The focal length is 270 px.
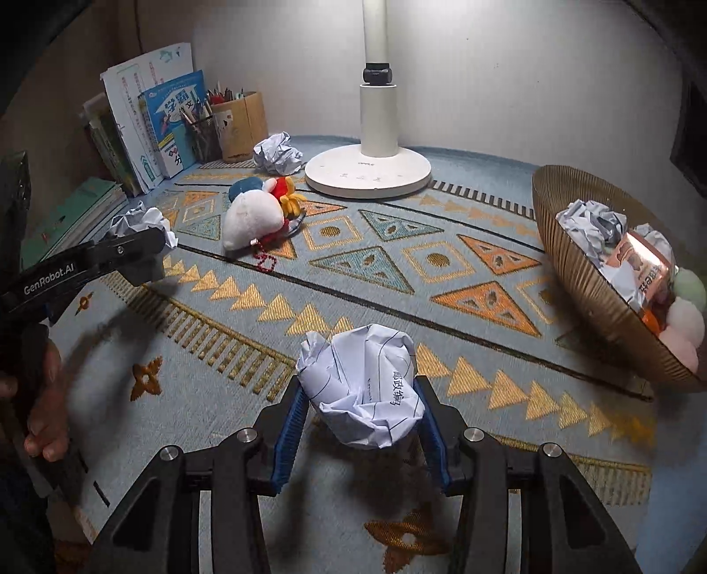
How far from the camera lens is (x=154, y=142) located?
1.100ft

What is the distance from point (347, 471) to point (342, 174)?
0.942 feet

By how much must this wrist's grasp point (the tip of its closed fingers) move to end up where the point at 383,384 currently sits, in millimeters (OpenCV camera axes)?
(9, -10, -32)

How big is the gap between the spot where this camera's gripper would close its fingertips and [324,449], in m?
0.039

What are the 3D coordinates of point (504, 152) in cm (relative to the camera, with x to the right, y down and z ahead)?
(20.7, -22.5, 29.0)

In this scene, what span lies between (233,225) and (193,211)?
157 mm

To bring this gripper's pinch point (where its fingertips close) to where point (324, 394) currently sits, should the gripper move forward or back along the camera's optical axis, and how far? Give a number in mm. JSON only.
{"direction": "back", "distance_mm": 32}

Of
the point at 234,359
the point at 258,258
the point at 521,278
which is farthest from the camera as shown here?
the point at 258,258

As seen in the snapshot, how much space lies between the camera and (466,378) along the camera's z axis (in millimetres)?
150

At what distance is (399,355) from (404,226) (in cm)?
16.6

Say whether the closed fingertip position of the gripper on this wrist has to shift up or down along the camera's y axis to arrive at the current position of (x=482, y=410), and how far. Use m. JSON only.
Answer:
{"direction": "down", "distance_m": 0.019}

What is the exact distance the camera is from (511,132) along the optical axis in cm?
26.3

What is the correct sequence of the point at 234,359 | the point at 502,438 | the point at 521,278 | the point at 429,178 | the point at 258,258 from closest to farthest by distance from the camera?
the point at 502,438
the point at 234,359
the point at 521,278
the point at 258,258
the point at 429,178

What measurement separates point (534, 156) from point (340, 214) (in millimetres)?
288

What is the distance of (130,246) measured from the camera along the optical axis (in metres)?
0.127

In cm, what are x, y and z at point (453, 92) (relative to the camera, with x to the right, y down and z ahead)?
(12.9, -29.6, 25.7)

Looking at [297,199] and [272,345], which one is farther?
[297,199]

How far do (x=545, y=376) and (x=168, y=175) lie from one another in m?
0.650

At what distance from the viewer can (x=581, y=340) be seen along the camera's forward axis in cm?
15.7

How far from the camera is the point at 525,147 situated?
269mm

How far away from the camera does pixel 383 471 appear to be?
0.121m

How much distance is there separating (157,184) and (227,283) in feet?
1.429

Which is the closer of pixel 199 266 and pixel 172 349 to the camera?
pixel 172 349

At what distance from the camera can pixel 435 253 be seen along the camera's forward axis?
0.710ft

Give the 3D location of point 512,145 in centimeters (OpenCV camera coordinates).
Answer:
(21.4, -23.0, 27.7)

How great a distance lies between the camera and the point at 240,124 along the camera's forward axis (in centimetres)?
33.8

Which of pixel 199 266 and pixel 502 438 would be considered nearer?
pixel 502 438
